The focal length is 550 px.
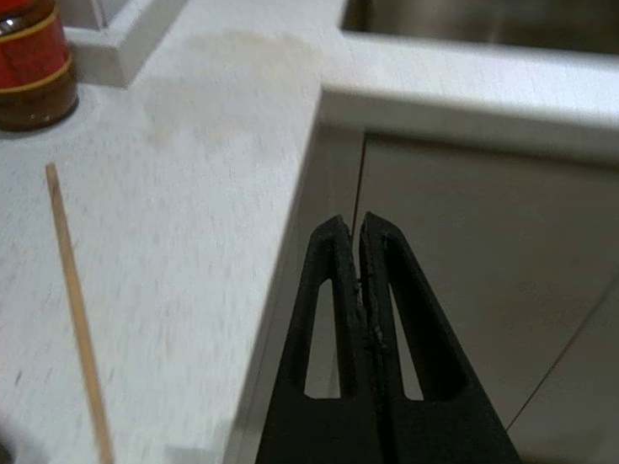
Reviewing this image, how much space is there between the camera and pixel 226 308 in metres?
0.313

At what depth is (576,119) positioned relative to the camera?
18.65 inches

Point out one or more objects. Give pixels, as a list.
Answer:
- chopstick [78,315]

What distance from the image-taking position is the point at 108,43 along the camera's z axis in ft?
1.435

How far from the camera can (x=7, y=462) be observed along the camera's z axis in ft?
0.806
